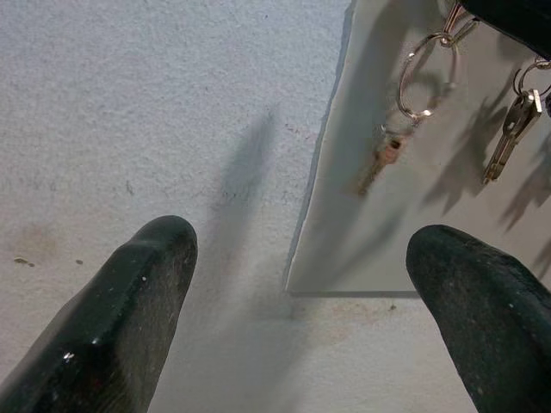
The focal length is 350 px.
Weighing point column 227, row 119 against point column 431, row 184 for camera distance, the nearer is point column 227, row 119.
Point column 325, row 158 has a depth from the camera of 0.181 m.
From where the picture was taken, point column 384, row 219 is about 0.207 m away.
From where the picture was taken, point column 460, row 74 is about 0.173 m away.
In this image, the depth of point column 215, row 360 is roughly 0.233 m.
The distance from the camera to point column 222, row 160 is 0.171 m.
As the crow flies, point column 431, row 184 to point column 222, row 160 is 0.120 m.
